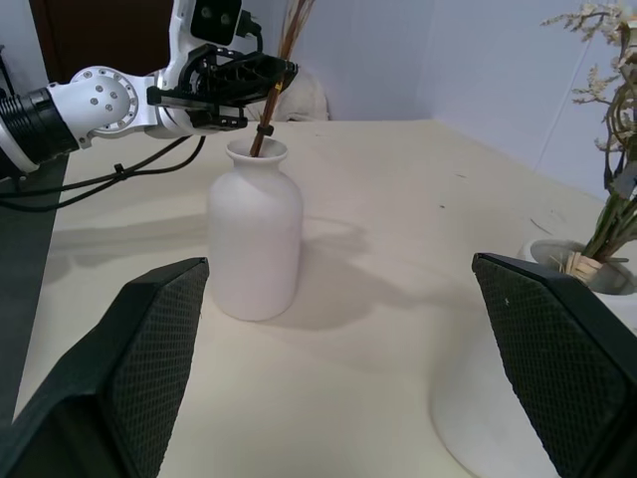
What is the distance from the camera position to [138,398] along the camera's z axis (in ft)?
0.208

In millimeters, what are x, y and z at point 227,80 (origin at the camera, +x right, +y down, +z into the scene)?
(-59, -110, 271)

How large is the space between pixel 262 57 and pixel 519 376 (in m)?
0.240

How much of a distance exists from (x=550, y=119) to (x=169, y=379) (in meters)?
0.818

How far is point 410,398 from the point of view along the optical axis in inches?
11.15

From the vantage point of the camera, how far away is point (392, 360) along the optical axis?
31.1cm

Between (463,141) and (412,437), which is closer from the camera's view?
(412,437)

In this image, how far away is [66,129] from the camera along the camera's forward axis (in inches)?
12.53

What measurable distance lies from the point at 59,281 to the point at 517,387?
0.376 meters

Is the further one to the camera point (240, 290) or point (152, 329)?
point (240, 290)

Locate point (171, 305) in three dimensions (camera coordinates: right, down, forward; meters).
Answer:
(-0.028, 0.013, 0.077)

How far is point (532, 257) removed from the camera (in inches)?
8.29

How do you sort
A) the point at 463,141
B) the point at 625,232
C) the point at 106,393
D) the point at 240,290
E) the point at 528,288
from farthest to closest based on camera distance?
the point at 463,141, the point at 240,290, the point at 625,232, the point at 528,288, the point at 106,393

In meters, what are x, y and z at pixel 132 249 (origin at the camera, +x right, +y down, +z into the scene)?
(-0.183, 0.011, 0.397)

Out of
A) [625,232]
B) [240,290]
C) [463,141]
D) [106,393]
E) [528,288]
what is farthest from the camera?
[463,141]

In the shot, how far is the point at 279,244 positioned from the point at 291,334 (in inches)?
3.21

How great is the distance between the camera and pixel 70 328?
30.6 centimetres

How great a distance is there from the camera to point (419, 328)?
1.131 feet

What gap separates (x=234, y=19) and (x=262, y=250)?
17.6 cm

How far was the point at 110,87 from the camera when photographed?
1.051ft

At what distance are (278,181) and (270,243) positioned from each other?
0.045 metres

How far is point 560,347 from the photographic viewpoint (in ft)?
0.226

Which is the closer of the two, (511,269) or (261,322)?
(511,269)
